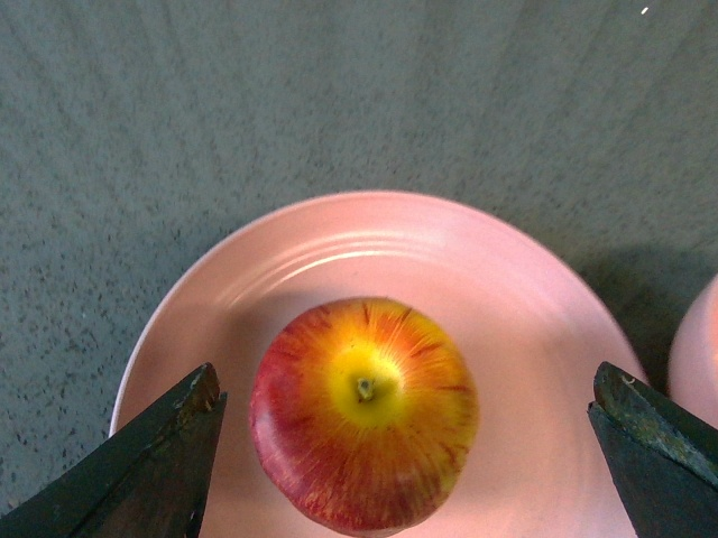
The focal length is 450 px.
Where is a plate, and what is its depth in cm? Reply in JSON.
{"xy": [505, 337], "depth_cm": 20.0}
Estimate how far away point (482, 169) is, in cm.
26.8
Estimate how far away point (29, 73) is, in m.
0.291
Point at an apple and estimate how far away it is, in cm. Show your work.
Position in the image: (365, 413)
Edge pixels: (259, 368), (466, 461)
Apparent span = sqrt((466 - 259)^2 + (461 - 368)^2) = 227 px
Physical span ≈ 6.3 cm
Distance from the camera = focal length * physical span / apparent span = 450 * 6.3 / 227 = 12.5 cm
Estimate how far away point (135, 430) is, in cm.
7.5
